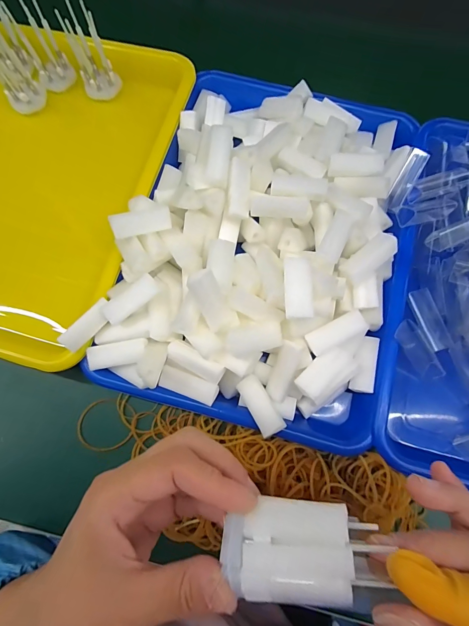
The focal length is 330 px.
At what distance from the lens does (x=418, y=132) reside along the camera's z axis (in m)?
0.324

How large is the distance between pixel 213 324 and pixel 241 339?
2.4cm

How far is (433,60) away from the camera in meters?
0.567

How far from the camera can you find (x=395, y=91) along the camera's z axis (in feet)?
2.022

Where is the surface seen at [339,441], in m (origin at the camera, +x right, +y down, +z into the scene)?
(0.082, 0.100, 0.257)

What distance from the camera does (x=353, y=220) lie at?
264mm

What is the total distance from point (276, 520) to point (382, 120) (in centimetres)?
36.6

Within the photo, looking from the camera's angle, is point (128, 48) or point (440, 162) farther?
point (128, 48)

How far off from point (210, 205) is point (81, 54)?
0.724 feet

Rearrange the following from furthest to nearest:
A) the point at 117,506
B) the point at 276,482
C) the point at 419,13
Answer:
the point at 419,13, the point at 276,482, the point at 117,506

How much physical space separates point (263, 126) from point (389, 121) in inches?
5.12

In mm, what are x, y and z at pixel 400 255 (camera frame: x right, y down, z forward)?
(147, -51, 290)

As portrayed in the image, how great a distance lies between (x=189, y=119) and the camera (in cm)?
31.7

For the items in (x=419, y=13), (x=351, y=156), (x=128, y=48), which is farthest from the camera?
(x=419, y=13)

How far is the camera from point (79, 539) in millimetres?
159

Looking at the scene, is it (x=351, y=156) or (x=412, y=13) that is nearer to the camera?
(x=351, y=156)

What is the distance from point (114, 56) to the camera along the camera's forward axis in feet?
1.235

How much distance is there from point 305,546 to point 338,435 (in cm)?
13.0

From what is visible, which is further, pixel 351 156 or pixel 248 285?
pixel 351 156

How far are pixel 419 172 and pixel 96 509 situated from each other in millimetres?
350

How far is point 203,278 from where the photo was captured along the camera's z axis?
22.2cm

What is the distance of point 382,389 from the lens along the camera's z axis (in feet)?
0.844

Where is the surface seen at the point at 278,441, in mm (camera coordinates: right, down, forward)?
(34, 99, 254)
